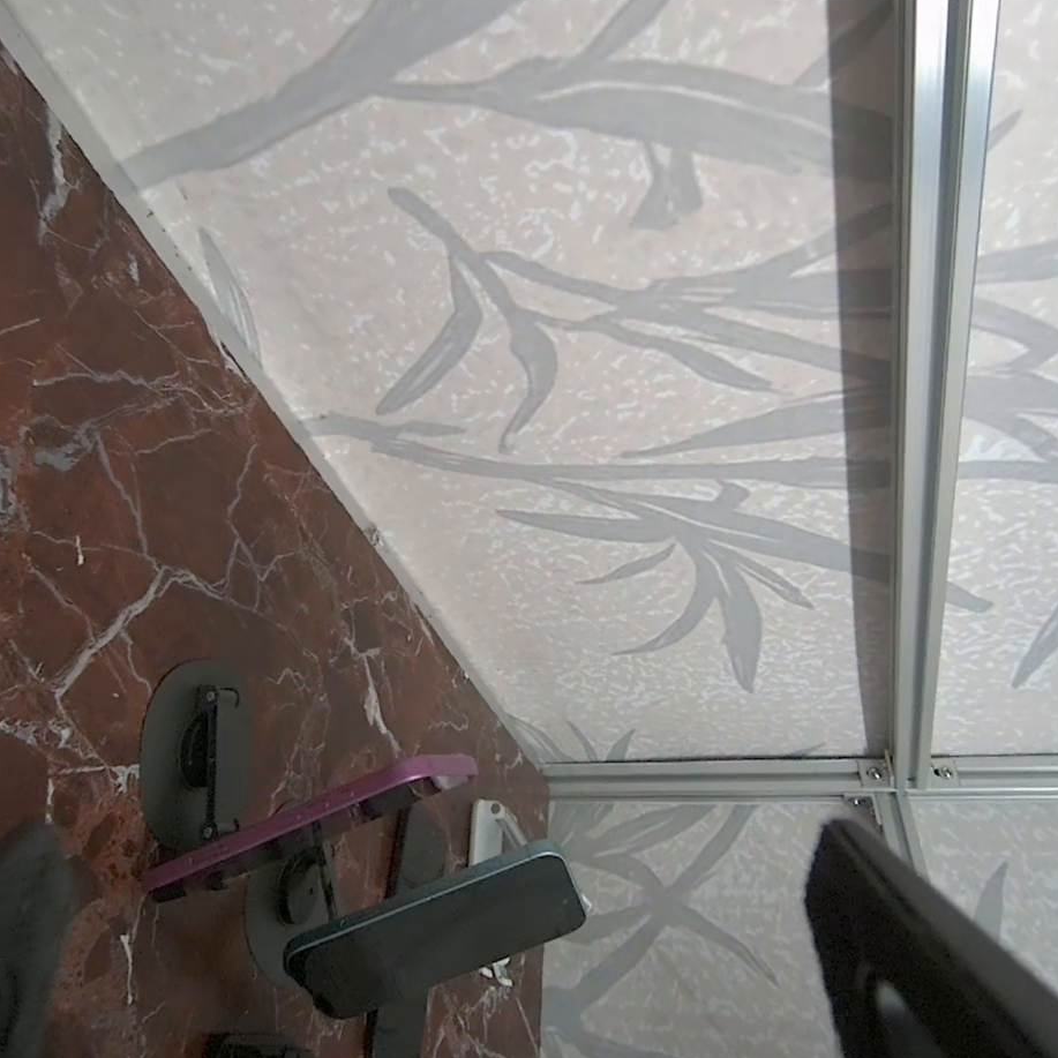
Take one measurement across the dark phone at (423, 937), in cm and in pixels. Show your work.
Physical size ~ 14.5 cm
Endpoints: (302, 986), (571, 879)
Apparent size = sqrt((571 - 302)**2 + (986 - 879)**2) = 289 px
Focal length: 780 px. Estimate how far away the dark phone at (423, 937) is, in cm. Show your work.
Depth = focal length * physical size / apparent size = 780 * 14.5 / 289 = 39.1 cm
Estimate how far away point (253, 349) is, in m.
0.526
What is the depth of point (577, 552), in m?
0.653
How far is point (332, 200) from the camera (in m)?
0.442
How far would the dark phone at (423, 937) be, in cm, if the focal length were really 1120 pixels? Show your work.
Depth = focal length * physical size / apparent size = 1120 * 14.5 / 289 = 56.2 cm
